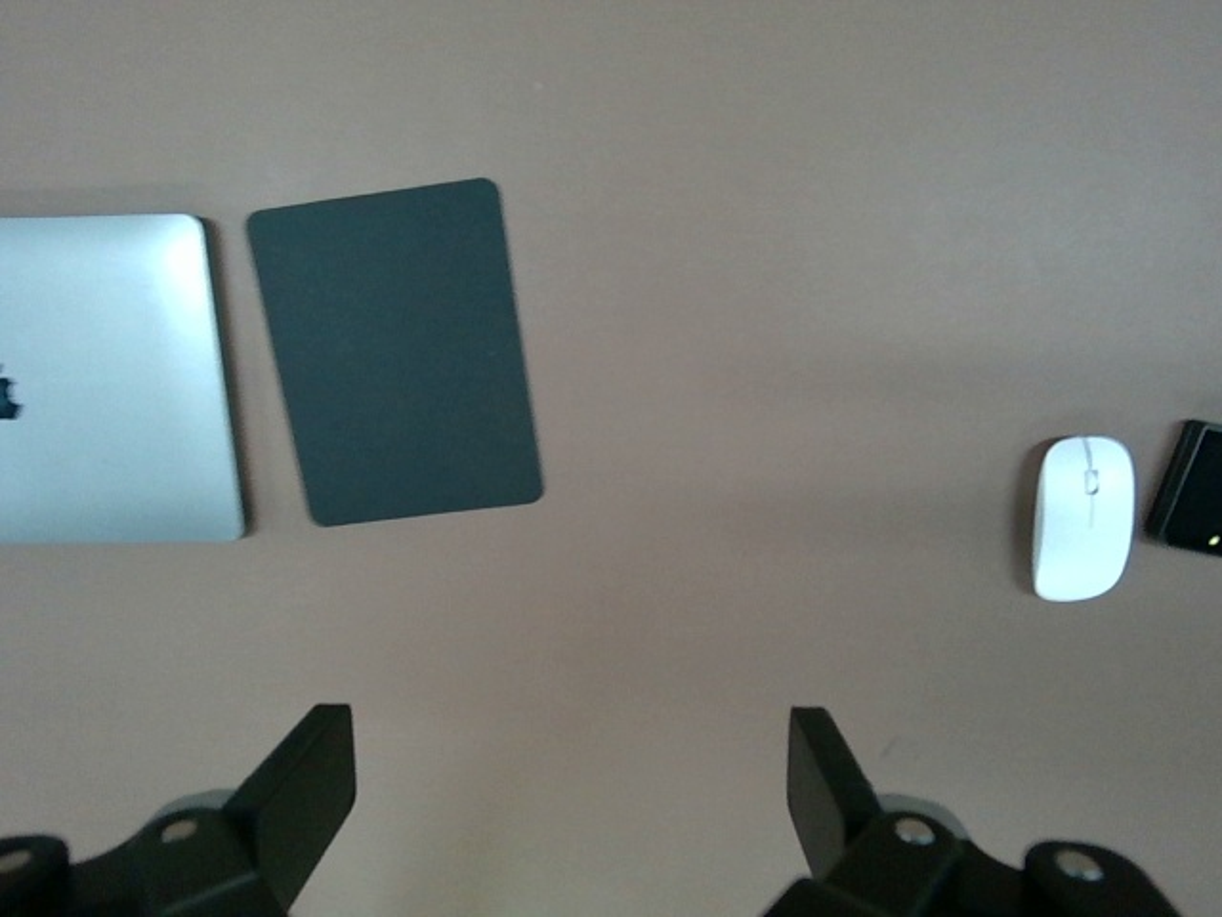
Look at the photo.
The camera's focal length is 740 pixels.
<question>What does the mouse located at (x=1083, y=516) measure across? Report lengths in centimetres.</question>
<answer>6.3 centimetres</answer>
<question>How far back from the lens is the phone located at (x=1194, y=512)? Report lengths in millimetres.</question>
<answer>481 millimetres</answer>
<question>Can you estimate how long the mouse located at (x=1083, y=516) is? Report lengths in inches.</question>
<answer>4.4 inches</answer>
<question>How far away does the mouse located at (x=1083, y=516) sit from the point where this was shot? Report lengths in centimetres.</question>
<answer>47.1 centimetres</answer>
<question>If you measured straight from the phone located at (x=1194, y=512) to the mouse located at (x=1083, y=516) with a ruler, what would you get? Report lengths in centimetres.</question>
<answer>8.0 centimetres</answer>
